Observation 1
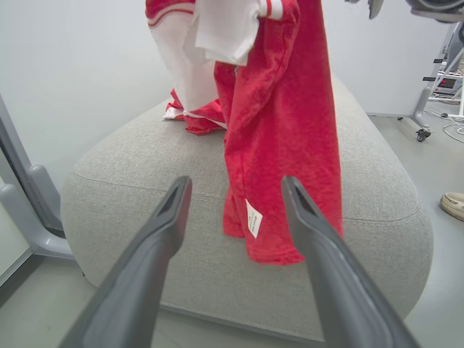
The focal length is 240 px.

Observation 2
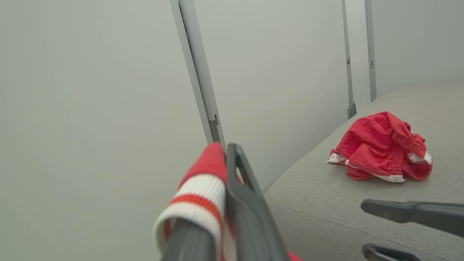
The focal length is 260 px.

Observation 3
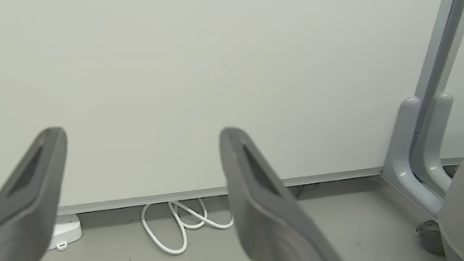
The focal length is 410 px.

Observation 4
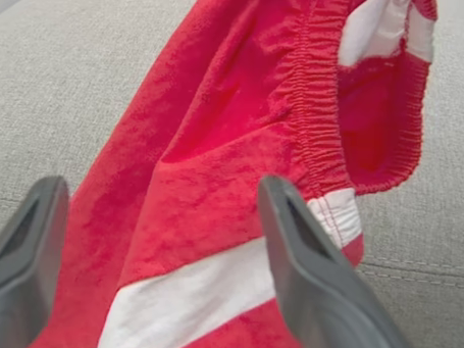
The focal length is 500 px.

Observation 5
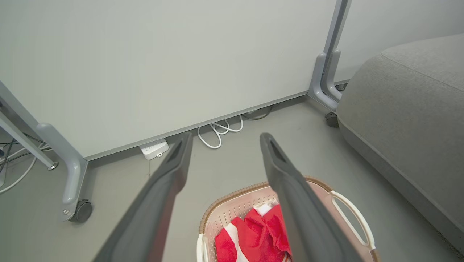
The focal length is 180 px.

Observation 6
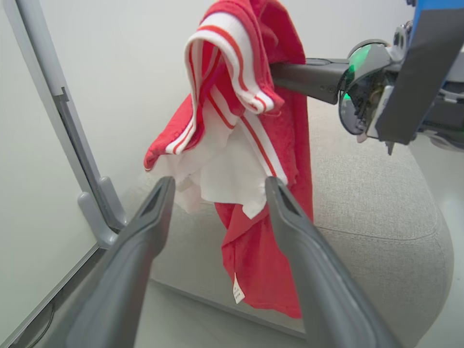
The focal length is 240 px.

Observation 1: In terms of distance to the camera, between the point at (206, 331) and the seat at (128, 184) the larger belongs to the point at (206, 331).
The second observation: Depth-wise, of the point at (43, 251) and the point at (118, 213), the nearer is the point at (43, 251).
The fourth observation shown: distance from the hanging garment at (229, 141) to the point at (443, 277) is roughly 14.4 centimeters
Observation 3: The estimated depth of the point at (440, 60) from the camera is 84.5 centimeters.
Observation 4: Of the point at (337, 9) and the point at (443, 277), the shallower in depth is the point at (337, 9).
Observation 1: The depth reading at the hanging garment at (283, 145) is 21.1 centimeters.
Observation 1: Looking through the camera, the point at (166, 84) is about 111.9 centimeters away.
